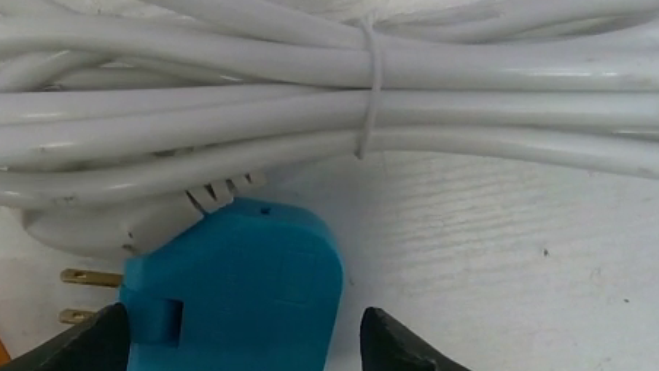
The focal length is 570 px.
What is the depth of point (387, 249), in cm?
15.7
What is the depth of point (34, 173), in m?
0.11
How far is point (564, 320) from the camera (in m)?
0.16
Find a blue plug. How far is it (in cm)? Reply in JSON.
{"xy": [232, 307], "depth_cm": 14.4}
